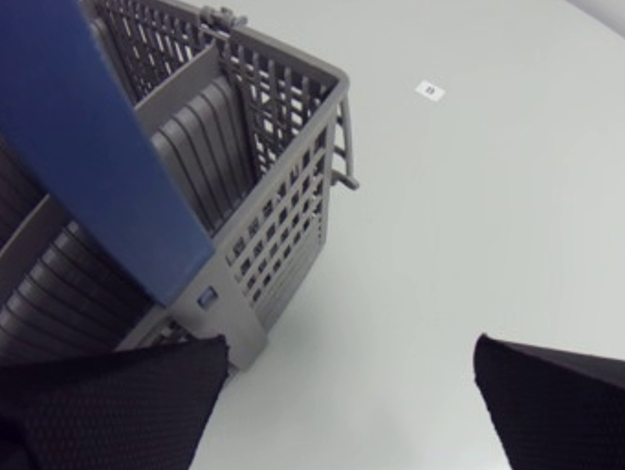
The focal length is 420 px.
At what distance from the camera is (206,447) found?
182mm

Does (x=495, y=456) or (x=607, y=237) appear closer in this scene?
(x=495, y=456)

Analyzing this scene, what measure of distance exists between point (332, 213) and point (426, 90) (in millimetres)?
122

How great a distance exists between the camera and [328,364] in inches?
7.87

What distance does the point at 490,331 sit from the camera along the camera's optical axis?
20.4cm

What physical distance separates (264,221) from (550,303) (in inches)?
6.96

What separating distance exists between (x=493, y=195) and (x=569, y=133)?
0.321ft

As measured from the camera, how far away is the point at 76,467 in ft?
0.16

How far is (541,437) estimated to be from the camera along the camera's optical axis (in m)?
0.07

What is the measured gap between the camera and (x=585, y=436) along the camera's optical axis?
57 mm

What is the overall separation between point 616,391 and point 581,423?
0.041 ft

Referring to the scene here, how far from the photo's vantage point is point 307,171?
0.13m

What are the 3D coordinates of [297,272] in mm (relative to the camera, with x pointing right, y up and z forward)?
(-7, -18, 195)

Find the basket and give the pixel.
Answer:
(99, 206)

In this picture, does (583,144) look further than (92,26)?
Yes

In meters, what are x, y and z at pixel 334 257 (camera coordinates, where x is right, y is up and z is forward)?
(0.012, -0.012, 0.225)

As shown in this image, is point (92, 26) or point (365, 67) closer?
point (92, 26)

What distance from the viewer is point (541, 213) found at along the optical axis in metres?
0.23
